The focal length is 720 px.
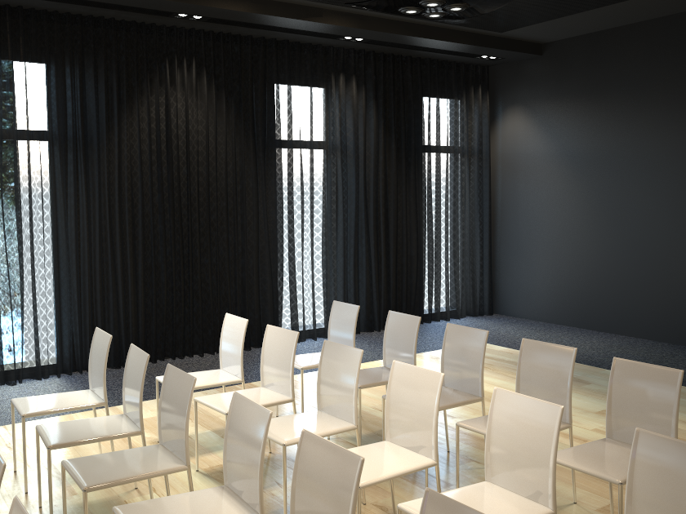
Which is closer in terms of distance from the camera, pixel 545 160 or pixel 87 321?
pixel 87 321

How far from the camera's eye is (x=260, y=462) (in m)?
2.85

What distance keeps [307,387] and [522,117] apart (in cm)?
526

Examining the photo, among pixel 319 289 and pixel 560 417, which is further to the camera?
pixel 319 289

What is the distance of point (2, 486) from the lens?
4.35m

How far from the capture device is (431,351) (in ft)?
26.2

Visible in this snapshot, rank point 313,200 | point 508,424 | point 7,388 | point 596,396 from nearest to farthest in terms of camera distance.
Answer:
point 508,424, point 596,396, point 7,388, point 313,200

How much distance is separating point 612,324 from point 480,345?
4971 mm

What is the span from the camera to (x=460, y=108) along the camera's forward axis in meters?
9.72

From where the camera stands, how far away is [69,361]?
6.92 m

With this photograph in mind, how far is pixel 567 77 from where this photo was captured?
30.0ft

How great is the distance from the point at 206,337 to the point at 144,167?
193cm

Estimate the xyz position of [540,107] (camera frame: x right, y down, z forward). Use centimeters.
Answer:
(260, -197, 954)

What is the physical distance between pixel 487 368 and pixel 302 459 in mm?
4842

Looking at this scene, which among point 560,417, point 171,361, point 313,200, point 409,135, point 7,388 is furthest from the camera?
point 409,135

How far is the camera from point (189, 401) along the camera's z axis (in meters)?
3.40

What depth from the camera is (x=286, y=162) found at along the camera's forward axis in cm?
816

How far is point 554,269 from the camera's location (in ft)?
31.2

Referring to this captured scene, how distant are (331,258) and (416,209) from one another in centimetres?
140

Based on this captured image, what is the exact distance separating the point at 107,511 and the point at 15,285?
11.2 ft

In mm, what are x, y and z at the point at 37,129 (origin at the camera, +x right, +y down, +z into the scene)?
(-2833, -1187, 6662)

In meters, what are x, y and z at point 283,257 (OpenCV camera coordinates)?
(-0.68, 0.00, 8.33)
